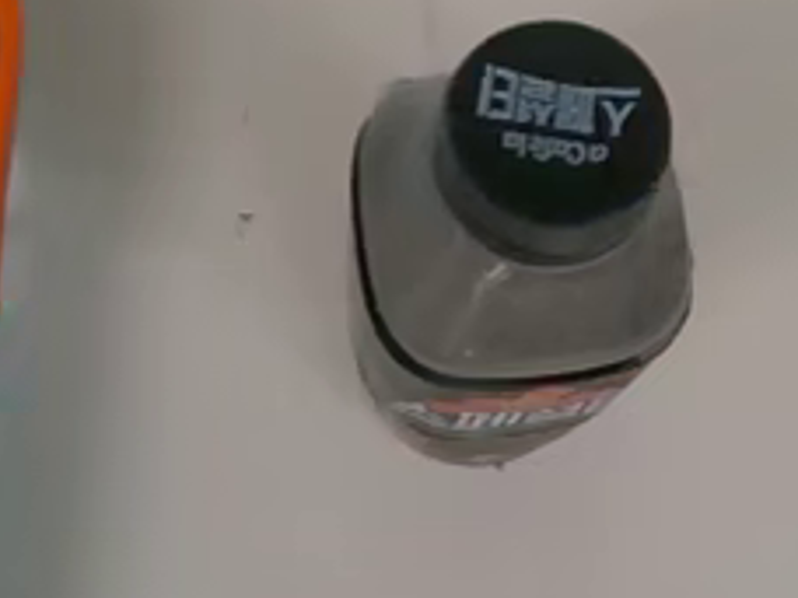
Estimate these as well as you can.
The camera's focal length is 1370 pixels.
Does the width of the round black lid at (561, 120) exceed 20 millimetres? Yep
which way would the round black lid at (561, 120) have to go, left or right, to be in the middle of the frame horizontally? Left
